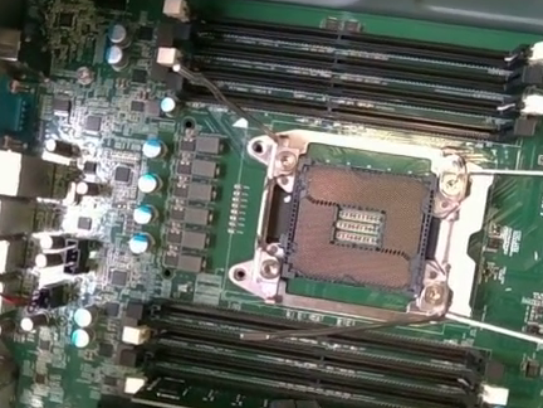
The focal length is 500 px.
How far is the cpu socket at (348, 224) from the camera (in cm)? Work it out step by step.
Physical size ≈ 8.6 cm
Opposite edges: (261, 211), (467, 243)
Size in pixels = √((467 − 261)² + (243 − 211)²) = 208 px
Distance = focal length × physical size ÷ size in pixels = 500 × 8.6 ÷ 208 = 20.7 cm
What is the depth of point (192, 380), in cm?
21.6
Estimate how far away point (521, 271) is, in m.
0.209
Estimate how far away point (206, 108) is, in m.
0.218
